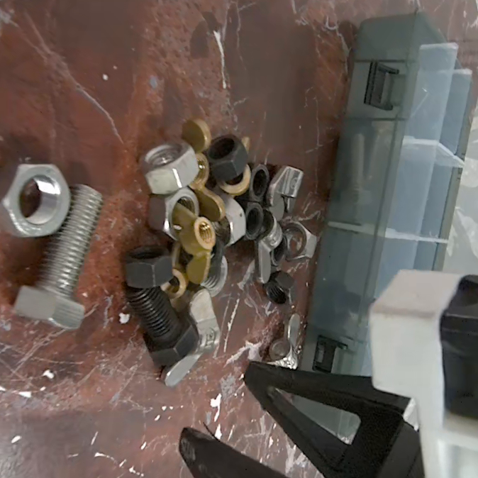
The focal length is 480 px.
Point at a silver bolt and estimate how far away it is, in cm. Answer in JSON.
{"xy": [47, 303], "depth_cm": 16.6}
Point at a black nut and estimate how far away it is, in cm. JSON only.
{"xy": [151, 259], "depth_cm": 20.9}
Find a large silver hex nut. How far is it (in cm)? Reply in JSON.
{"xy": [37, 179], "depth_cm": 16.9}
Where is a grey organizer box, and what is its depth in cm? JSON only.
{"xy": [396, 114], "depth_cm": 33.7}
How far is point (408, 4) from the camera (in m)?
0.43
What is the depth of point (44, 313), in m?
0.17
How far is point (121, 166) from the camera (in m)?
0.21
